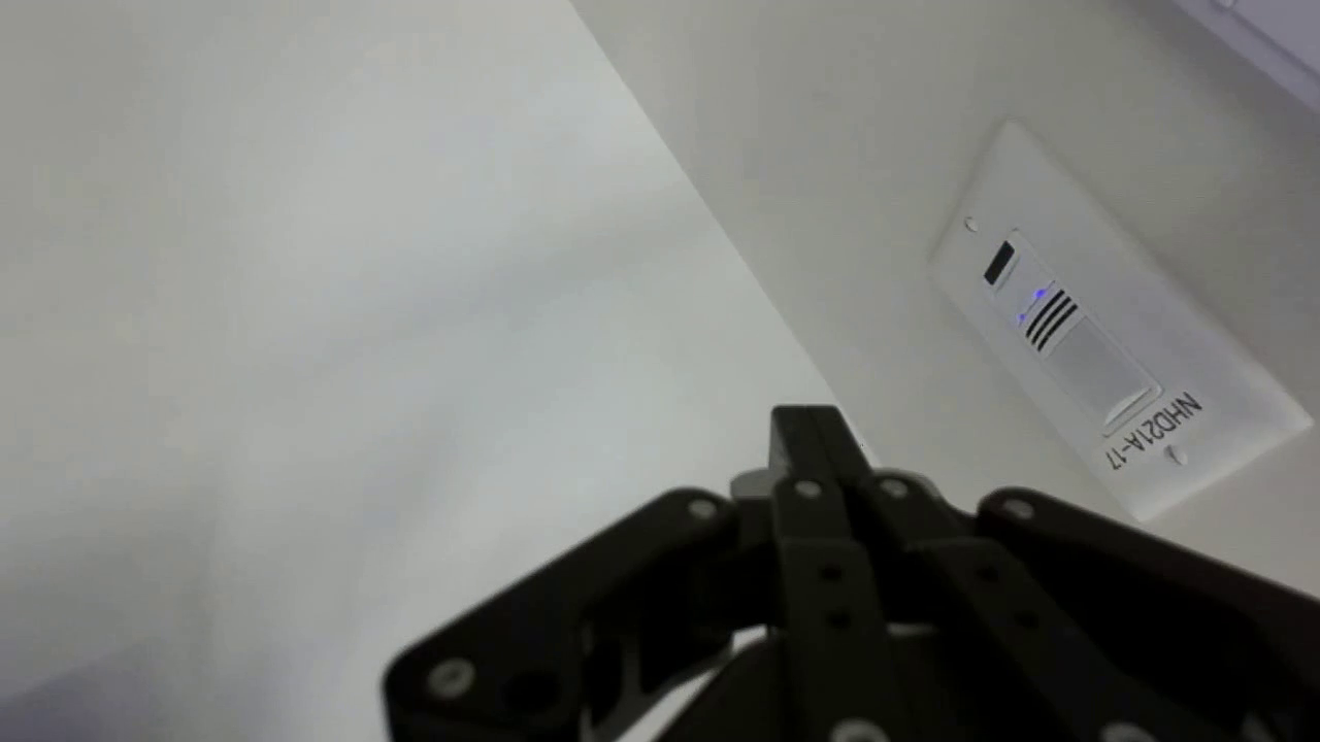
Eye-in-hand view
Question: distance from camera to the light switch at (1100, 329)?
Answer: The picture puts the light switch at (1100, 329) at a depth of 226 mm.

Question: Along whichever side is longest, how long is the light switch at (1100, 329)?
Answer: Measured end to end, the light switch at (1100, 329) is approximately 115 mm.

